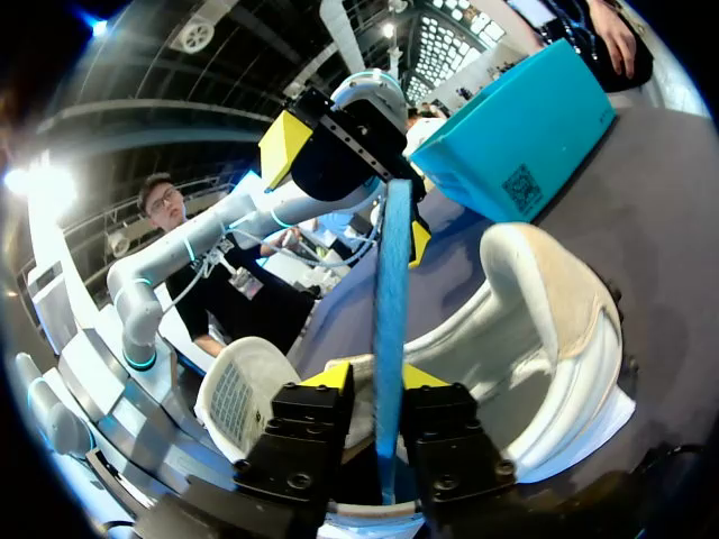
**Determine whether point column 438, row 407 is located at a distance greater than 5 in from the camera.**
No.

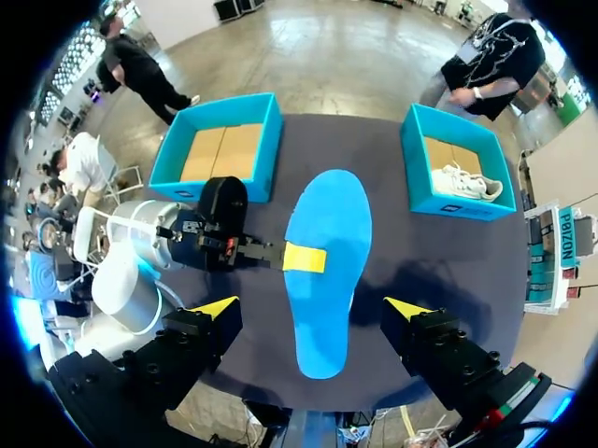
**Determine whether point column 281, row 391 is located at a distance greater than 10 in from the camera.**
Yes.

